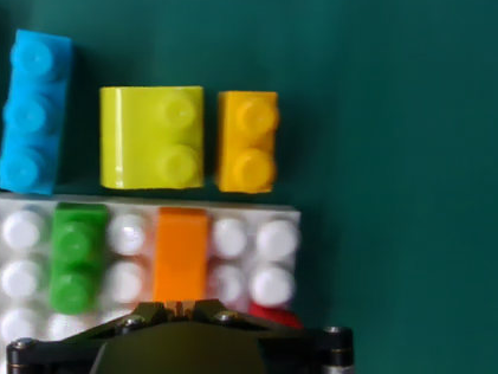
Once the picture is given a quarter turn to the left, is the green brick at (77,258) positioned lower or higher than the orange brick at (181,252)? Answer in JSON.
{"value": "lower"}
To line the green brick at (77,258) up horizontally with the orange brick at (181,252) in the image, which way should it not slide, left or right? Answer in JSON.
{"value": "left"}
